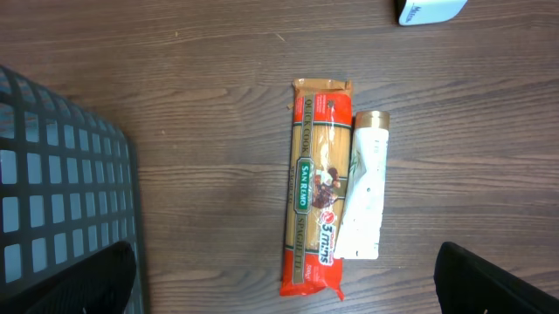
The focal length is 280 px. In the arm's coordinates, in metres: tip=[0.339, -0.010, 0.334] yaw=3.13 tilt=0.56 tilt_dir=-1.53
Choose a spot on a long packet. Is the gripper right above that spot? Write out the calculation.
Long packet: at (319, 168)
Where the gripper would land: (286, 202)
Gap right in the picture ≈ 0.046 m
Gap up in the picture ≈ 0.051 m
Picture right, in the arm's axes = (cos(yaw), sin(yaw)) = (cos(3.13), sin(3.13)) = (-1.000, 0.012)
Picture up, in the arm's axes = (-sin(yaw), cos(yaw)) = (-0.012, -1.000)
Move = gap right * picture right + gap up * picture up = 0.046 * (-1.000, 0.012) + 0.051 * (-0.012, -1.000) = (-0.047, -0.050) m
New position = tip + move = (0.339, -0.010) + (-0.047, -0.050) = (0.292, -0.060) m
Distance to move = sqrt((-0.047)^2 + (-0.050)^2) = 0.069 m
Lined up (within 0.02 m)? 0.069 >= 0.02, so no
